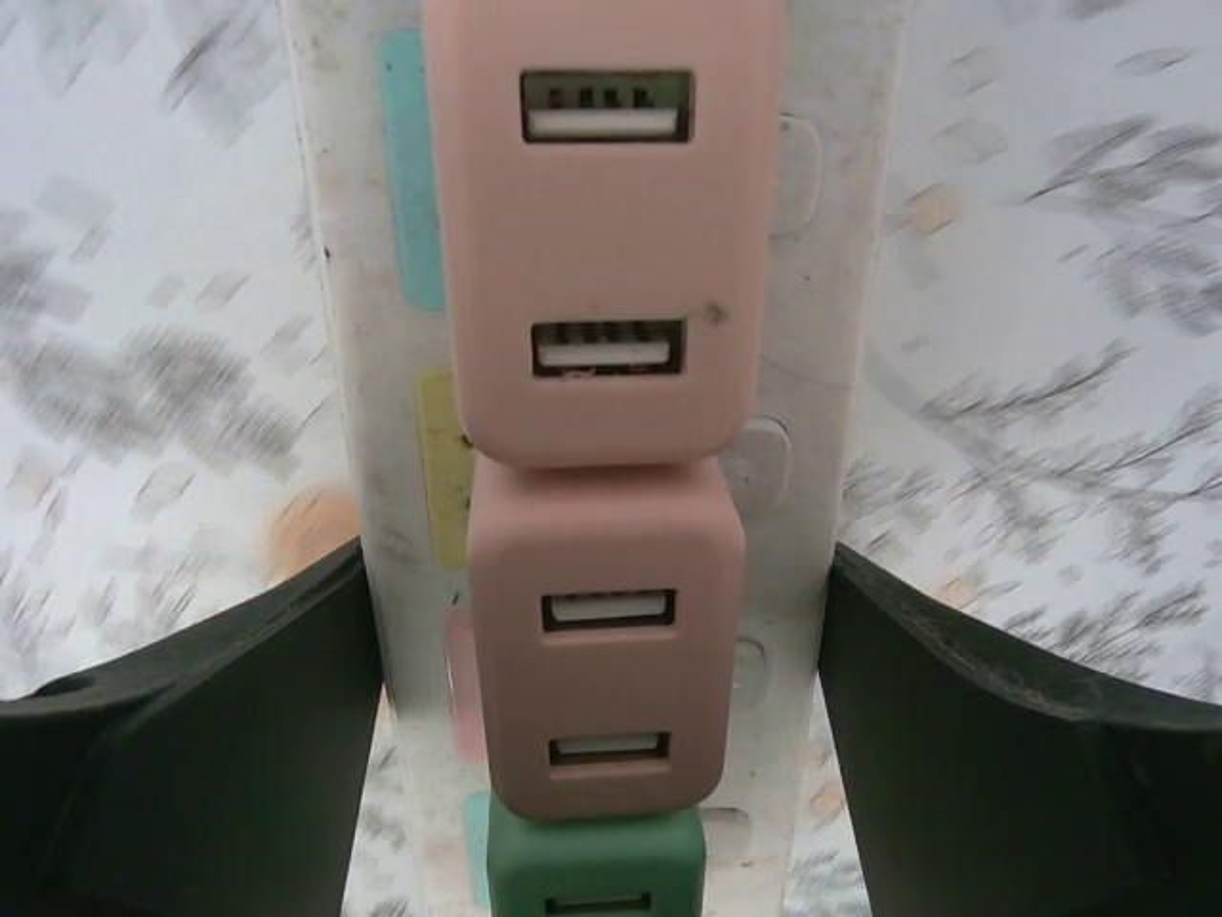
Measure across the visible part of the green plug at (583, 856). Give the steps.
True size ≈ 2.9 cm
Edge pixels: (487, 856), (705, 856)
Apparent size = 705 - 487 = 218 px
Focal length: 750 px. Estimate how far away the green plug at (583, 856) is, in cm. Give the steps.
Distance from the camera = focal length * true size / apparent size = 750 * 2.9 / 218 = 10.0 cm
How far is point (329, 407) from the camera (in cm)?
13.9
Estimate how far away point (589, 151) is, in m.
0.072
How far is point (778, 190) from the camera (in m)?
0.100
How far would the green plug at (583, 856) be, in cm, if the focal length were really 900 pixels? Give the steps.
Distance from the camera = focal length * true size / apparent size = 900 * 2.9 / 218 = 12.0 cm
